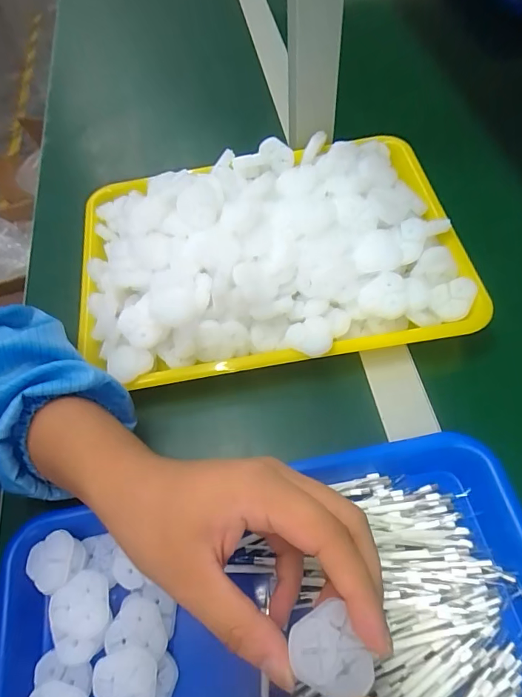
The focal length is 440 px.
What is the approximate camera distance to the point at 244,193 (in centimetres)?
39.5

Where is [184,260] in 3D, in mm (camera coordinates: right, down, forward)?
(-65, -74, 377)

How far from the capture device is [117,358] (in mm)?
349

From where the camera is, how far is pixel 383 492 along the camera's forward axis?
0.975ft

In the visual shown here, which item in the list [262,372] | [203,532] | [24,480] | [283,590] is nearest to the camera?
[203,532]

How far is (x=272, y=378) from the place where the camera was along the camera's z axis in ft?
1.151

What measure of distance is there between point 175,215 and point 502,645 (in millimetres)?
390

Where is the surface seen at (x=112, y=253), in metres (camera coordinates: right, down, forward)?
(-0.136, -0.086, 0.405)

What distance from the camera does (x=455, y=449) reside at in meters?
0.296

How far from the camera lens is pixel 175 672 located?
249 mm

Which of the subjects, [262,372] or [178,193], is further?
[178,193]

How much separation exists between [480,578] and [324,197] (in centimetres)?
30.4

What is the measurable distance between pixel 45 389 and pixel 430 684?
0.927 ft

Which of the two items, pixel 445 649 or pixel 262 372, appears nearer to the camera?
pixel 445 649

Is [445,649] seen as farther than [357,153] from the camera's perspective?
No

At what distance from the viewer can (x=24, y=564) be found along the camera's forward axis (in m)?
0.280

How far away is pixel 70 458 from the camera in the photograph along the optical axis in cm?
24.9

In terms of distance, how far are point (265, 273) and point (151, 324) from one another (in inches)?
3.97

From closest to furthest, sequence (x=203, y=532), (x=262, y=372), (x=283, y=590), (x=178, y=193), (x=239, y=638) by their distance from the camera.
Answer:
1. (x=239, y=638)
2. (x=203, y=532)
3. (x=283, y=590)
4. (x=262, y=372)
5. (x=178, y=193)

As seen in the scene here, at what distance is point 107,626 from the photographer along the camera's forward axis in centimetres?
25.1

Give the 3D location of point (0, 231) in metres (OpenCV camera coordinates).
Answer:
(-0.461, -0.205, 0.774)

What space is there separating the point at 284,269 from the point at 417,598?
249 millimetres

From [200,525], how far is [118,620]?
11.6cm
